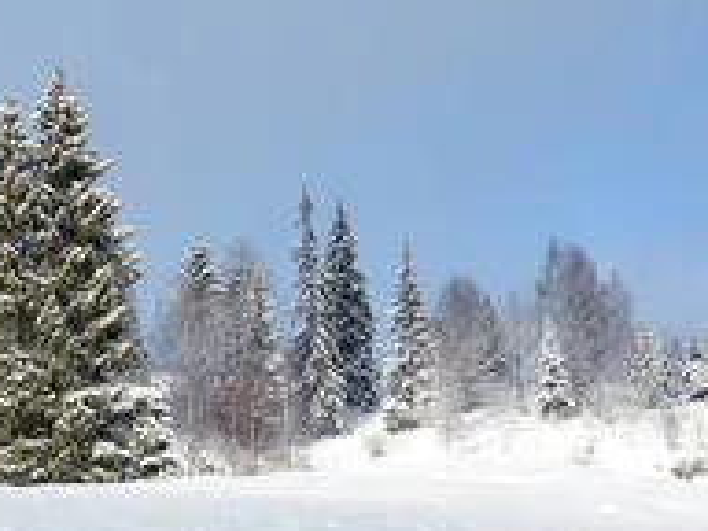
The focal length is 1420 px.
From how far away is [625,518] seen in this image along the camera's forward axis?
29.8 metres

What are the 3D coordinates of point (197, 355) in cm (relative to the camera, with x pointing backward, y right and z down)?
(-7946, -884, 508)

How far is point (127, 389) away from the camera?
35703mm

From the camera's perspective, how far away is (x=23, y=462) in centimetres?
3447

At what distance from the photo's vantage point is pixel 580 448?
79278 millimetres

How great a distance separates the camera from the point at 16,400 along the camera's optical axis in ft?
115

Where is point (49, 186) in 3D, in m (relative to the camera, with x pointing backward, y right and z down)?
(-37.14, -8.08, -2.10)

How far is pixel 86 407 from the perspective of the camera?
34890mm

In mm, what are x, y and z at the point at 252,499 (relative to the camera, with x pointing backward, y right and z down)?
(-26896, -1940, 4430)

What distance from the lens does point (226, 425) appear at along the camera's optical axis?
76.7 m

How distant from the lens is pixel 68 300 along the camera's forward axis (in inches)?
1415

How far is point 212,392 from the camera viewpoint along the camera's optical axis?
251 feet

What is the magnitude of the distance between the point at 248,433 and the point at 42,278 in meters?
35.1
